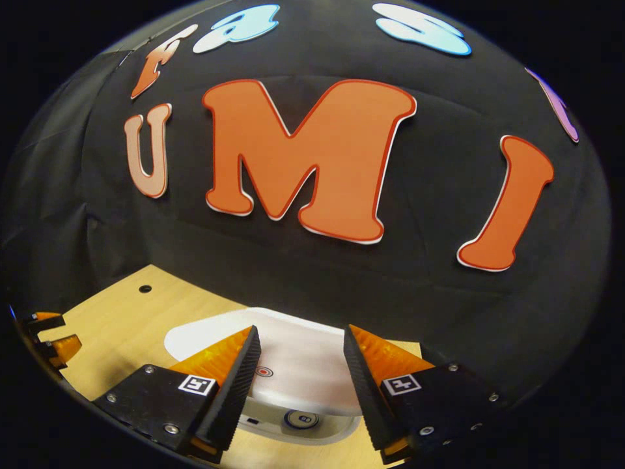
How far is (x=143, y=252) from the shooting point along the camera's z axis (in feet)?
2.171

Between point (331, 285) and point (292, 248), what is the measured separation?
0.397 feet

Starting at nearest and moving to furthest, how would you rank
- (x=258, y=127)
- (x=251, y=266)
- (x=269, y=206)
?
(x=258, y=127), (x=269, y=206), (x=251, y=266)

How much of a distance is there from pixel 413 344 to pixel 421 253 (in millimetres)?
342

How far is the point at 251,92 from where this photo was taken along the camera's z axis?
10.02 inches

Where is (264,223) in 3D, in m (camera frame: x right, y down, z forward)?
(-0.090, -0.023, 0.385)

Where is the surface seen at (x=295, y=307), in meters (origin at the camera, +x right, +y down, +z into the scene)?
(-0.042, 0.209, 0.498)

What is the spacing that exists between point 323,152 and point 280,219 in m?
0.153

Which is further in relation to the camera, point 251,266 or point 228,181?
point 251,266

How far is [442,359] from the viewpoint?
1.373ft

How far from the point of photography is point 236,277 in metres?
0.506

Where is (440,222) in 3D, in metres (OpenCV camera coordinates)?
(0.205, -0.023, 0.288)

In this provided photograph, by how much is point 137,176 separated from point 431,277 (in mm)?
808

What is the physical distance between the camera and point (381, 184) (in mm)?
287

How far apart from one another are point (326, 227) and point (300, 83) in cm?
27.4

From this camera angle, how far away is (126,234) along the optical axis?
581mm

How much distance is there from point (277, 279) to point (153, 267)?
2.152 ft

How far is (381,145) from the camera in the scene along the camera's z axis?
0.258 metres

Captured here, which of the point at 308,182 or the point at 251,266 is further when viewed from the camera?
the point at 251,266

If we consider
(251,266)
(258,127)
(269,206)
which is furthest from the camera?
(251,266)

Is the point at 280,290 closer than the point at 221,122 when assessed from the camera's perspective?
No

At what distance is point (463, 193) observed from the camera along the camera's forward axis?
0.834ft

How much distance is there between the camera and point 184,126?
31.6 cm
